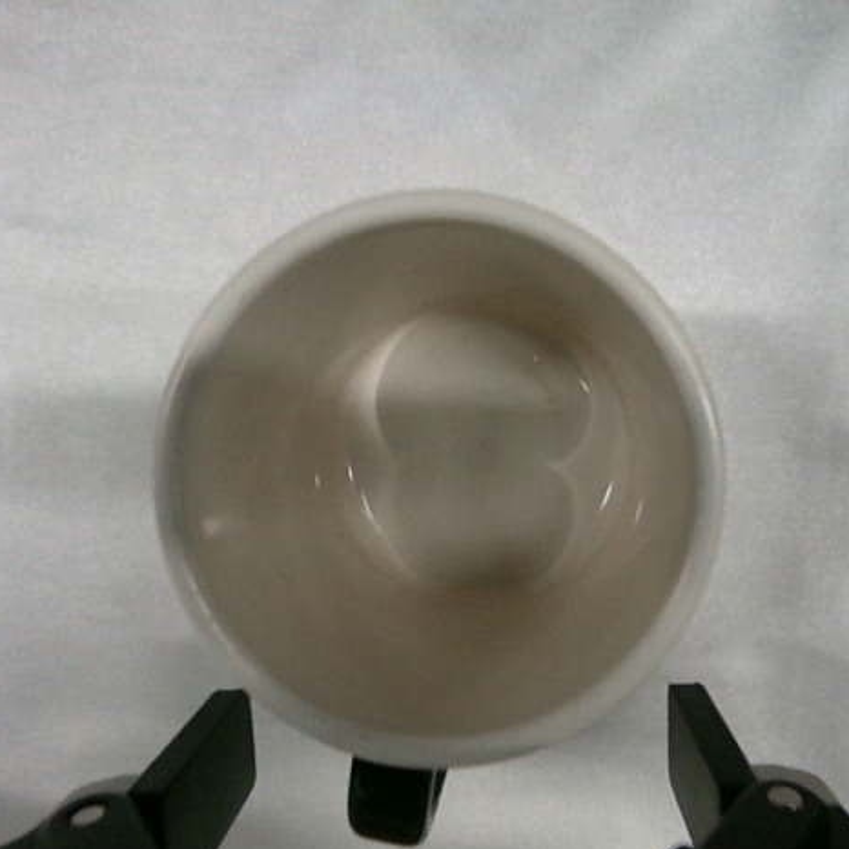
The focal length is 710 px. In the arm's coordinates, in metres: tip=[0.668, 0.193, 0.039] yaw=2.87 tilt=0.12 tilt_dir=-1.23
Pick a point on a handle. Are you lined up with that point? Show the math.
Handle: at (392, 800)
Where the gripper would land: (476, 655)
Error right in the image: about -0.012 m
Error up in the image: about -0.014 m
Image right, in the arm's axes = (cos(yaw), sin(yaw)) = (cos(2.87), sin(2.87)) = (-0.963, 0.268)
Image up, in the arm's axes = (-sin(yaw), cos(yaw)) = (-0.268, -0.963)
Move = error right * image right + error up * image up = -0.012 * (-0.963, 0.268) + (-0.014) * (-0.268, -0.963) = (0.015, 0.010) m
New position = tip + move = (0.668, 0.193) + (0.015, 0.010) = (0.683, 0.203) m
Length of the move = sqrt(0.015^2 + 0.010^2) = 0.018 m
Lined up (within 0.02 m)? 0.018 < 0.02, so yes
